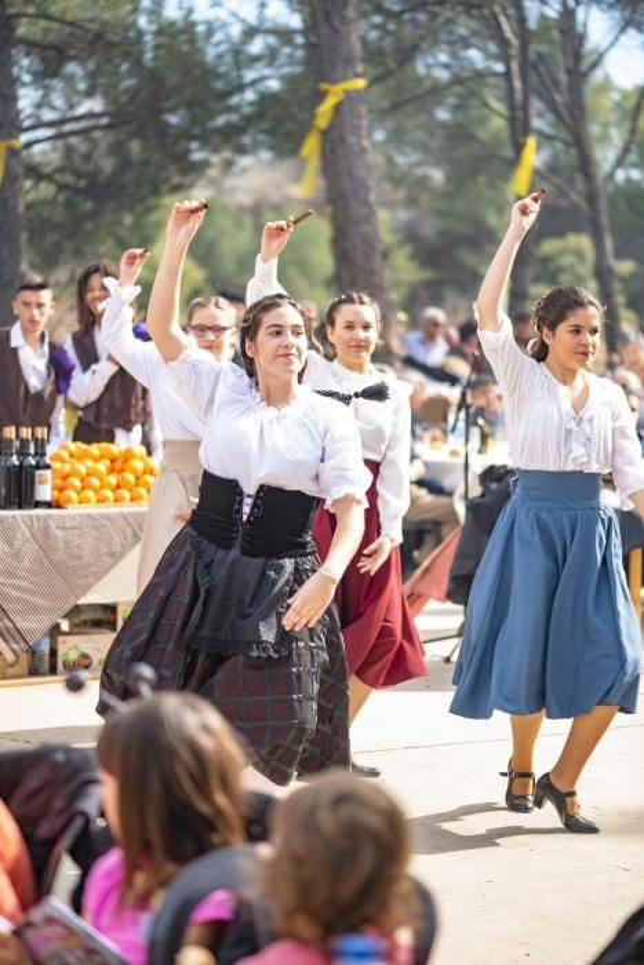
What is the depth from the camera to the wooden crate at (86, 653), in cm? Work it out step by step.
Edges: (56, 641), (115, 636)
Physical span across the line of sight: about 26.9 cm
Span in pixels = sqrt((115 - 56)^2 + (641 - 636)^2) = 59 px
Focal length: about 2860 px
Depth = focal length * physical span / span in pixels = 2860 * 26.9 / 59 = 1304.0 cm
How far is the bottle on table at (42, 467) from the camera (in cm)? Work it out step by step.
Edges: (43, 426), (43, 508)
Physical span across the line of sight: about 35.8 cm
Span in pixels = 508 - 426 = 82 px
Depth = focal length * physical span / span in pixels = 2860 * 35.8 / 82 = 1248.6 cm
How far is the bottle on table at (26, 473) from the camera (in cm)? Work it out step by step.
Edges: (26, 426), (26, 509)
Physical span across the line of sight: about 36.1 cm
Span in pixels = 509 - 426 = 83 px
Depth = focal length * physical span / span in pixels = 2860 * 36.1 / 83 = 1243.9 cm
